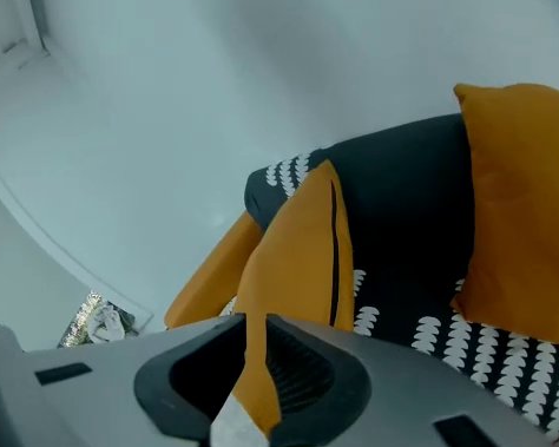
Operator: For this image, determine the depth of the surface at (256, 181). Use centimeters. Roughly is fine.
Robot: 67 centimeters
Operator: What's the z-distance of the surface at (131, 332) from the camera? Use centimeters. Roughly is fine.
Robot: 98 centimeters
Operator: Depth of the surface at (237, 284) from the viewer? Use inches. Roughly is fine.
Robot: 27 inches
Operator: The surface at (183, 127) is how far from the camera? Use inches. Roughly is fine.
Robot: 27 inches
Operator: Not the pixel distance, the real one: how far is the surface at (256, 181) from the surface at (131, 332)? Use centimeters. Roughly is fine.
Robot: 152 centimeters
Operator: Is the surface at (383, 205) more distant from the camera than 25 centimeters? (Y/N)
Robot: Y
